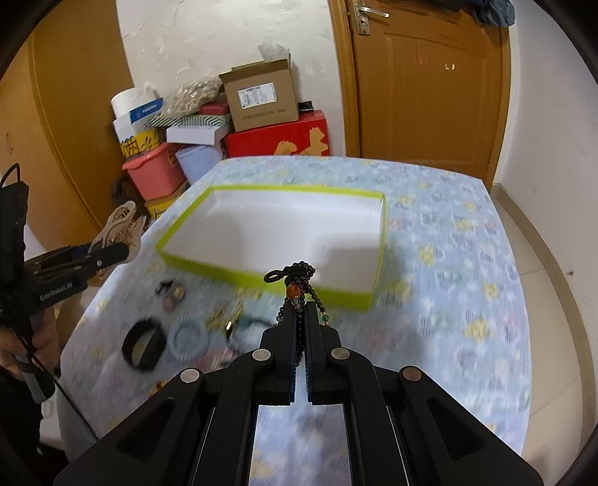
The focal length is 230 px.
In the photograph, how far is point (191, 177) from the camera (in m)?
0.808

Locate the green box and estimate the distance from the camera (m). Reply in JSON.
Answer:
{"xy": [252, 280], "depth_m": 0.230}

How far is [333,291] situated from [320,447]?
0.133m

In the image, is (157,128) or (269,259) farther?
(157,128)

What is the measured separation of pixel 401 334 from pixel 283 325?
0.138 metres

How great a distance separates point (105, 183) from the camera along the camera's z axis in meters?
0.643

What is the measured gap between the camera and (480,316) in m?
0.170

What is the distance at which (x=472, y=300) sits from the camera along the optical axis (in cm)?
18.5

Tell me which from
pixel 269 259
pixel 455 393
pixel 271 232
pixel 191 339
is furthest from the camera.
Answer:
pixel 271 232

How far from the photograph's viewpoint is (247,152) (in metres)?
0.825

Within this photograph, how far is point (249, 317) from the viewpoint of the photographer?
219 millimetres

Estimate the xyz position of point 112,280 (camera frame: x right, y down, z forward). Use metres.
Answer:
(-0.309, 0.049, 0.289)

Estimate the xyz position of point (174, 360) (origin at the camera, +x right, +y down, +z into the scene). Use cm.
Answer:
(-12.6, 11.2, 19.3)

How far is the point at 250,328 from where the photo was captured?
8.29 inches

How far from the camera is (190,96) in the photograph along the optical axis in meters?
0.600

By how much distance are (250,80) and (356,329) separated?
82.3 centimetres

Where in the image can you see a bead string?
(299, 284)

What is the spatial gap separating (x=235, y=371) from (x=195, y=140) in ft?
2.763

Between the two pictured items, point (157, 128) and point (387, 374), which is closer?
point (387, 374)
